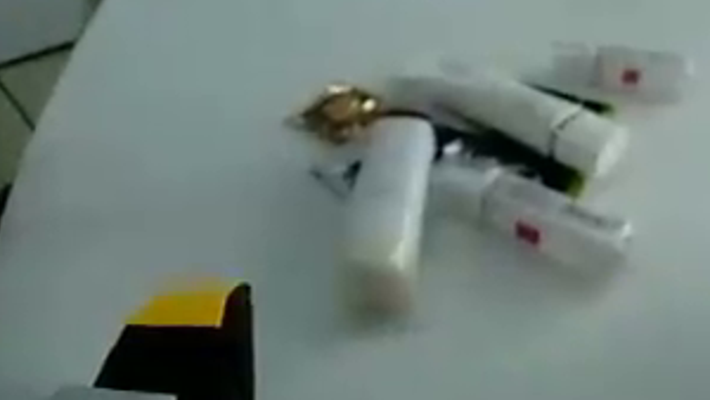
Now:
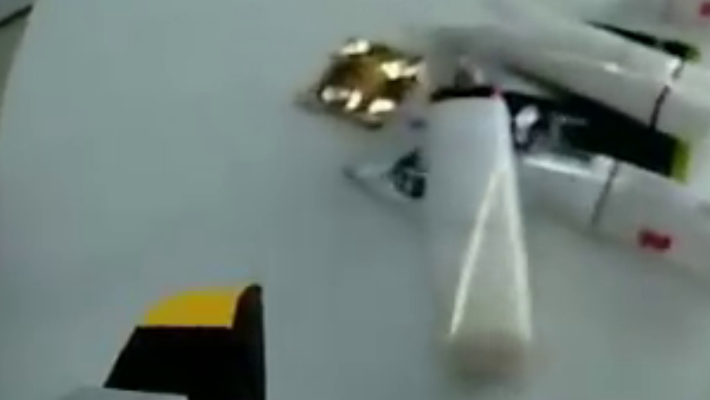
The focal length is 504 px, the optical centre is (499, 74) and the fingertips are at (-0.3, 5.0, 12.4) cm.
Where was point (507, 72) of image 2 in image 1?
[440, 110]
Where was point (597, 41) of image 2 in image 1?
[517, 92]
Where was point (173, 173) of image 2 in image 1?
[182, 163]
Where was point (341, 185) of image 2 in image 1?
[308, 181]
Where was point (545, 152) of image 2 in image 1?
[453, 166]
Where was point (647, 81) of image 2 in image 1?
[545, 121]
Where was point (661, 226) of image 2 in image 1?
[532, 221]
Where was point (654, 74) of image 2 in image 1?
[553, 117]
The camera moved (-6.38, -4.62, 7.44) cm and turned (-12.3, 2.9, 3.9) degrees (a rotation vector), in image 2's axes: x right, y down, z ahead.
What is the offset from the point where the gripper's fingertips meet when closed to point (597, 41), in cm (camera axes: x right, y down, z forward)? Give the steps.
Match in image 1: (517, 92)
Lens distortion: small
Without the rotation = (517, 92) rotated by (12.3, -2.9, -3.9) degrees = (489, -18)
Shift in x = 489 − 597 = -108 px
Pixels from centre = 489 − 499 = -10 px
Depth = (focal length × move right − pixels from centre × move ahead) ÷ shift = (504 × (-6.38) − (-10) × 7.44) ÷ (-108) = (-3215.52 − (-74.4)) ÷ (-108) = -3141.12 ÷ (-108) = 29.1 cm
Right of the camera = (x − centre x) × depth ÷ focal length = (597 − 499) × 29.1 ÷ 504 = 5.7 cm
Down from the camera = (y − centre y) × depth ÷ focal length = (41 − 74) × 29.1 ÷ 504 = -1.9 cm
Offset = (right, down, depth) − fingertips = (5.7, -1.9, 29.1) − (-0.3, 5.0, 12.4) = (6.0, -6.9, 16.7) cm
Between the fingers? no
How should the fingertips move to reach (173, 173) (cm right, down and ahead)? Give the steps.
Match in image 1: (182, 163)
Lens distortion: significant, but it mostly cancels in the depth
Without the rotation = (182, 163) rotated by (12.3, -2.9, -3.9) degrees = (155, 78)
Shift in y = 78 − 173 = -95 px
Pixels from centre = 78 − 74 = 4 px
Depth = (focal length × move down − pixels from centre × move ahead) ÷ shift = (504 × (-4.62) − 4 × 7.44) ÷ (-95) = (-2328.48 − 29.76) ÷ (-95) = -2358.24 ÷ (-95) = 24.8 cm
Right of the camera ≈ -19.3 cm
Down from the camera ≈ 5.9 cm
Offset = (right, down, depth) − fingertips = (-19.3, 5.9, 24.8) − (-0.3, 5.0, 12.4) = (-19.0, 0.9, 12.4) cm
Between the fingers? no
